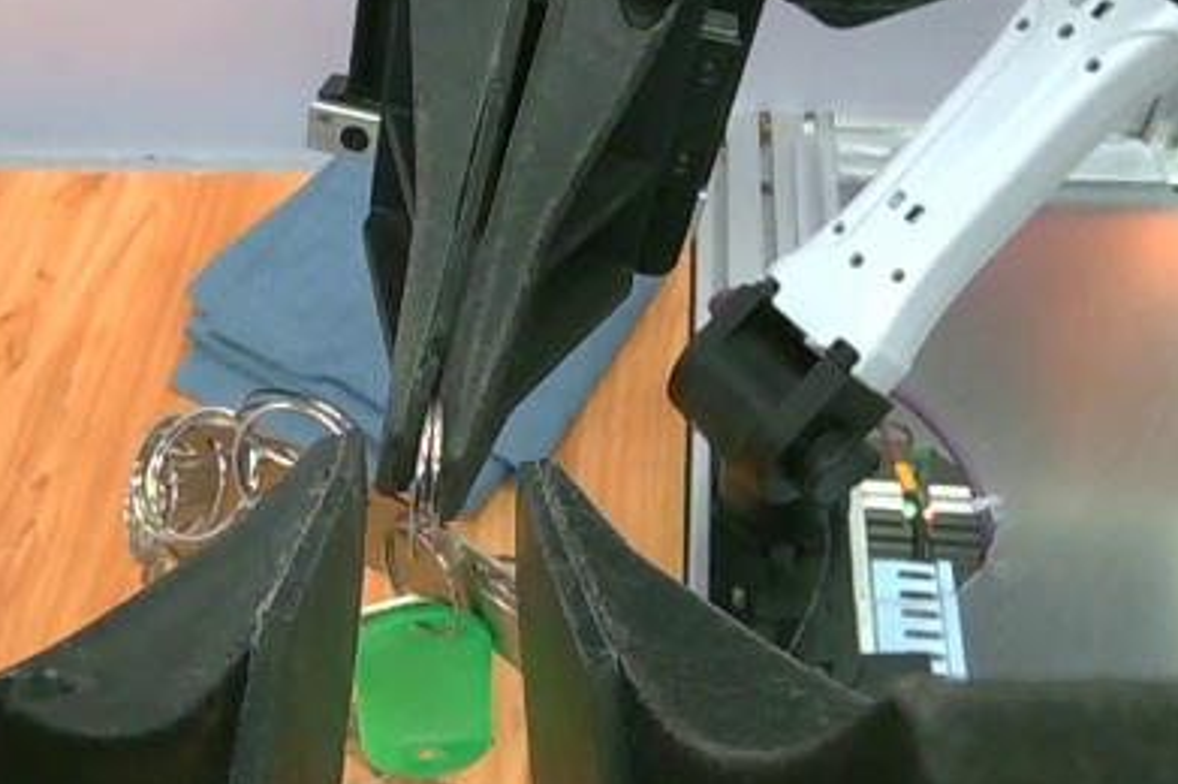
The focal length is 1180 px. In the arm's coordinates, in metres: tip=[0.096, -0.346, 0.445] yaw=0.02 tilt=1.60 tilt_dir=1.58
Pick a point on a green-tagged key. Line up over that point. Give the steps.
Green-tagged key: pixel (423, 701)
Spot straight below the gripper: (451, 555)
Gap right in the picture ≈ -0.005 m
Gap up in the picture ≈ -0.015 m
Picture right, in the arm's axes = (cos(yaw), sin(yaw)) = (cos(0.02), sin(0.02)) = (1.000, 0.020)
Picture up, in the arm's axes = (-sin(yaw), cos(yaw)) = (-0.020, 1.000)
Move = gap right * picture right + gap up * picture up = -0.005 * (1.000, 0.020) + (-0.015) * (-0.020, 1.000) = (-0.005, -0.015) m
Goal = tip + move = (0.096, -0.346) + (-0.005, -0.015) = (0.091, -0.361) m
Distance to move = sqrt((-0.005)^2 + (-0.015)^2) = 0.016 m
Already lined up (within 0.02 m)? 0.016 < 0.02, so yes
